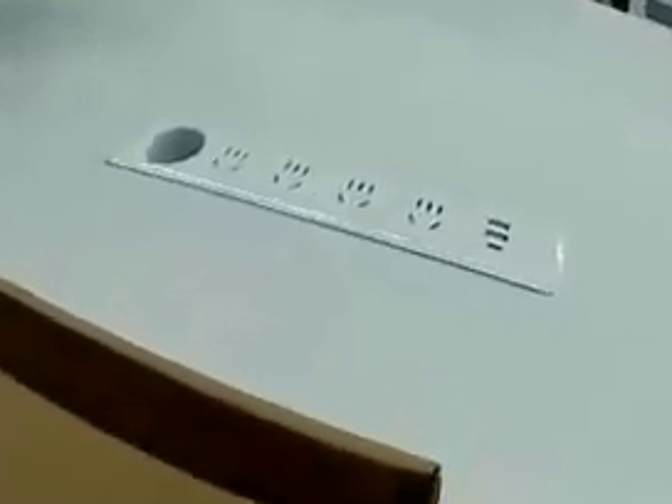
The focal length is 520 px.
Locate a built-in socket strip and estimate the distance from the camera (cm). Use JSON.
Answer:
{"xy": [339, 201], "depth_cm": 30.1}

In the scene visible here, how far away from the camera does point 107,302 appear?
24.6cm

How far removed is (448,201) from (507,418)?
140 mm

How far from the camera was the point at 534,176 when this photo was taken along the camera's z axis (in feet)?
1.08

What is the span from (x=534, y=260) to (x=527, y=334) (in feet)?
0.17

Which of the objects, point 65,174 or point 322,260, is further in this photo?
point 65,174

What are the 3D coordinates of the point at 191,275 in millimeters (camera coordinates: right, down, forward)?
(-74, 11, 260)

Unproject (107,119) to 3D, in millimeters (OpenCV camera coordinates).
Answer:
(-174, -101, 358)

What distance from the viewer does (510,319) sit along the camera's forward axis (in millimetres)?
248

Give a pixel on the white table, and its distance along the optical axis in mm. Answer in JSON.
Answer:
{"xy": [670, 329], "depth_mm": 246}

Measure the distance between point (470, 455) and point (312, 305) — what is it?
10.2cm

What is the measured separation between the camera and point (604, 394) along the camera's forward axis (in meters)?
0.22

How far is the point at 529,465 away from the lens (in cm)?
19.6

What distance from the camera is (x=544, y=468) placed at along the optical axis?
0.19m

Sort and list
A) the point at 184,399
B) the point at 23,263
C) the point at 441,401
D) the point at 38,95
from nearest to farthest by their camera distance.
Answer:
the point at 184,399 < the point at 441,401 < the point at 23,263 < the point at 38,95

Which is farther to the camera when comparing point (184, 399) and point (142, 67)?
point (142, 67)

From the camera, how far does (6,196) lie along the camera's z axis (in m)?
0.30

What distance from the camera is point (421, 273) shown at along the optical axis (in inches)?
10.48

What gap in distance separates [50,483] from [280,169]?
0.23 meters
